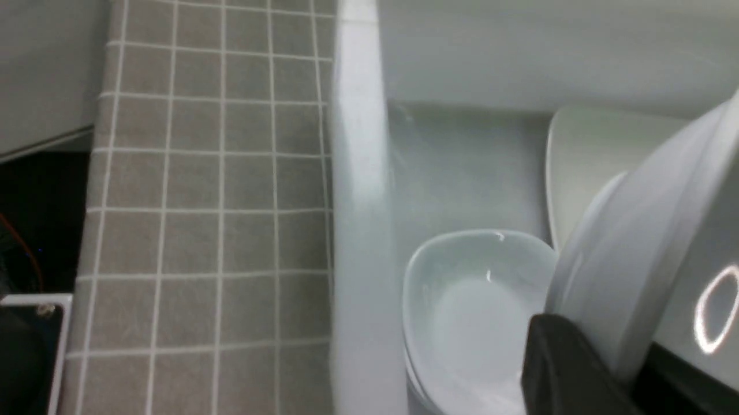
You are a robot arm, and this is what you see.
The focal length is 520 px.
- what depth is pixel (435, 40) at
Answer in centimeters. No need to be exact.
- Pixel (435, 40) appears at a camera distance of 42 centimeters.
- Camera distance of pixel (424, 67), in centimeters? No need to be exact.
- Pixel (424, 67) appears at a camera distance of 44 centimeters.
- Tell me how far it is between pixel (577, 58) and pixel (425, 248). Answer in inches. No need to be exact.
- distance from pixel (577, 58) to pixel (425, 248) is roughly 10 inches
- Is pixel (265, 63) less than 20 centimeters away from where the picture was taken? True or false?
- false
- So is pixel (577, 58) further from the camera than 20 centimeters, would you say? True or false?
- true
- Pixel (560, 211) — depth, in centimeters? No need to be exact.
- Pixel (560, 211) appears at a camera distance of 42 centimeters.
